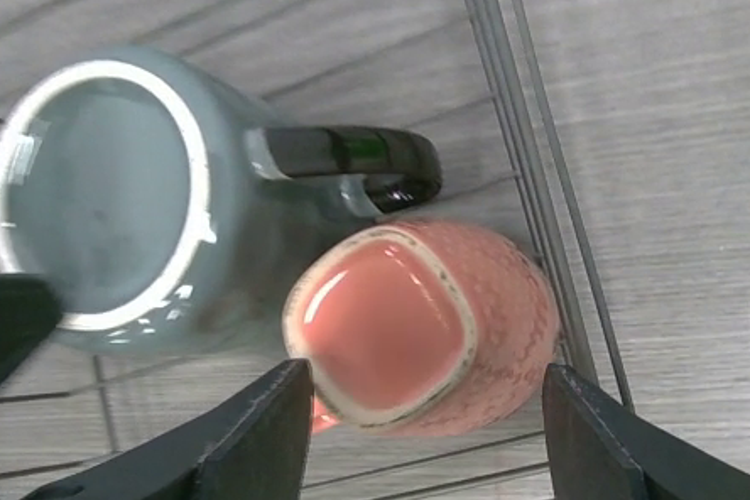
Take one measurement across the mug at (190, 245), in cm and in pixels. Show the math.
Actual size: about 7.2 cm
Opposite edges: (156, 353), (240, 95)
Size in pixels = sqrt((240 - 156)^2 + (353 - 95)^2) = 271 px
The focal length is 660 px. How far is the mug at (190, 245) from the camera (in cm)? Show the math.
Depth = focal length * actual size / size in pixels = 660 * 7.2 / 271 = 17.5 cm
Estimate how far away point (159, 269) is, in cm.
16.5
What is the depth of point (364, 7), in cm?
27.1
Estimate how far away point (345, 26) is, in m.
0.273
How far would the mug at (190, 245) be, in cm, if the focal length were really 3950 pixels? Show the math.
Depth = focal length * actual size / size in pixels = 3950 * 7.2 / 271 = 104.9 cm
